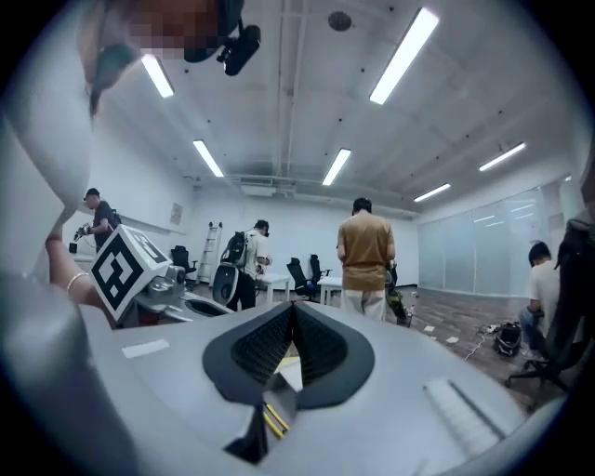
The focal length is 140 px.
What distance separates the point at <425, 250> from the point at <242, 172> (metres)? 5.91 m
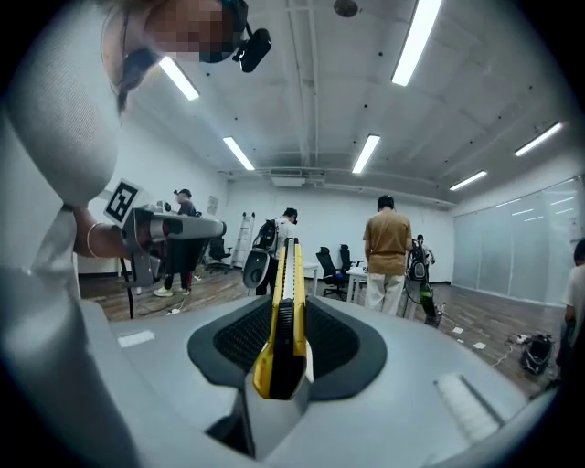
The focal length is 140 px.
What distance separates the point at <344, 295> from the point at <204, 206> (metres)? 4.12 m
